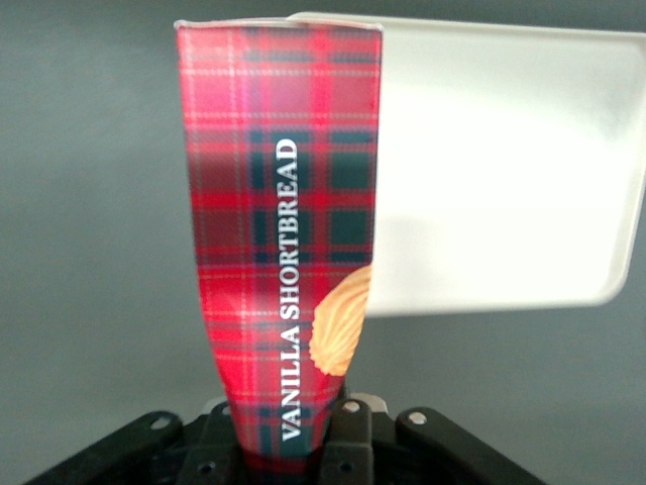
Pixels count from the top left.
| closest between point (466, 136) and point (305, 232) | Point (305, 232). |
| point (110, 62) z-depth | 31.4 centimeters. |
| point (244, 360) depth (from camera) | 9.4 centimeters. |
